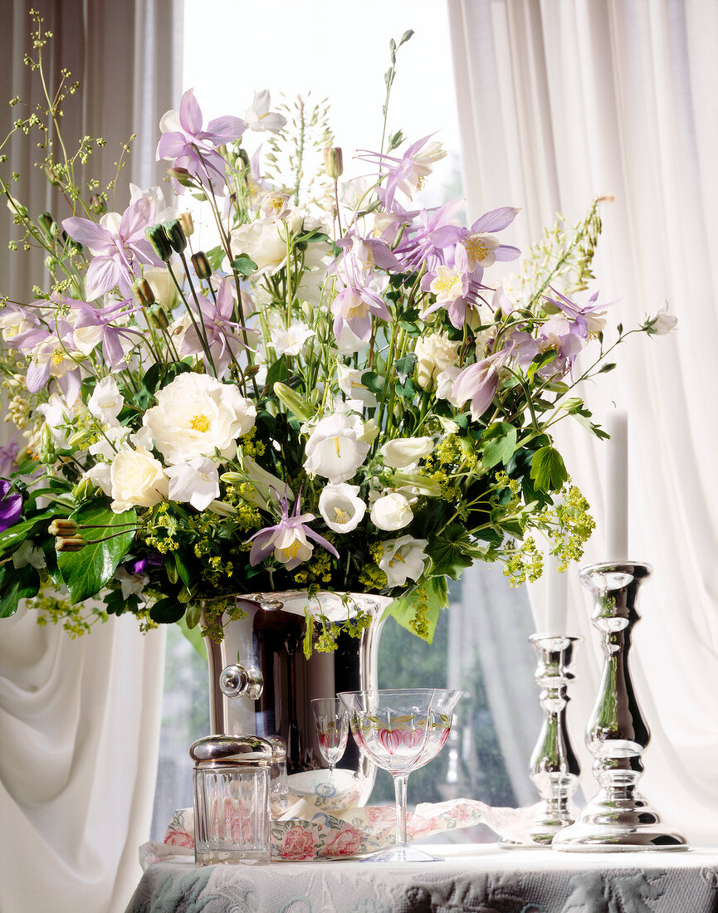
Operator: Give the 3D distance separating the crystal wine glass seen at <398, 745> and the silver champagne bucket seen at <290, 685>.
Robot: 0.4 ft
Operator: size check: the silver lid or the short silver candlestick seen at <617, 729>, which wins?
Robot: the short silver candlestick
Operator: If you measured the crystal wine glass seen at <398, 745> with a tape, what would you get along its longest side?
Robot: 0.5 ft
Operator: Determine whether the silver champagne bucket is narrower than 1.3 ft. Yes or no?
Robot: yes
